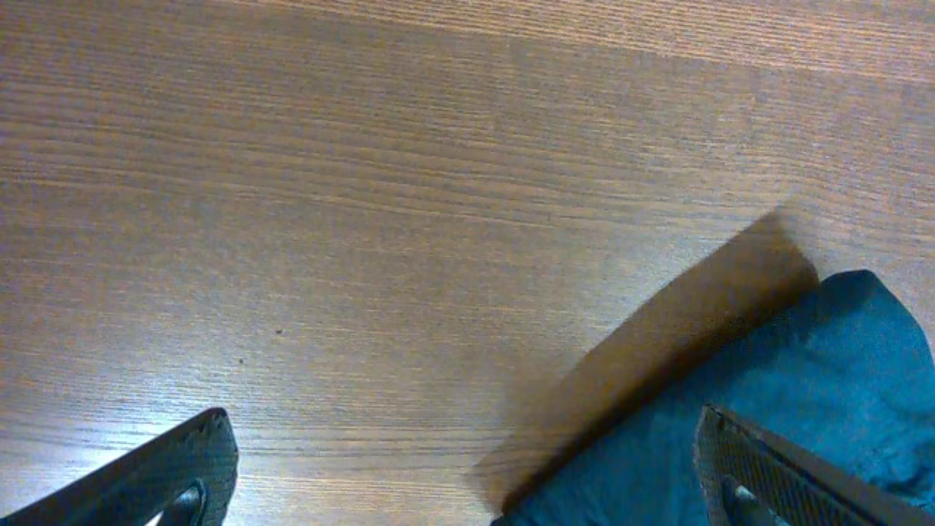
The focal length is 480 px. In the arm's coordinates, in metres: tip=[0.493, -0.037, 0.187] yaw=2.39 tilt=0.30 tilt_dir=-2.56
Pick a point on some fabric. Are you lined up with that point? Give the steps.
Fabric: pixel (826, 374)
Where the gripper would land: (445, 267)
Gap right in the picture: about 0.213 m
Gap up in the picture: about -0.053 m
Picture right, in the arm's axes = (cos(yaw), sin(yaw)) = (cos(2.39), sin(2.39)) = (-0.731, 0.683)
Picture up, in the arm's axes = (-sin(yaw), cos(yaw)) = (-0.683, -0.731)
Move = gap right * picture right + gap up * picture up = 0.213 * (-0.731, 0.683) + (-0.053) * (-0.683, -0.731) = (-0.120, 0.184) m
New position = tip + move = (0.493, -0.037) + (-0.120, 0.184) = (0.373, 0.147) m
Length of the move = sqrt((-0.120)^2 + 0.184^2) = 0.220 m
Lined up (within 0.02 m)? 0.220 >= 0.02, so no
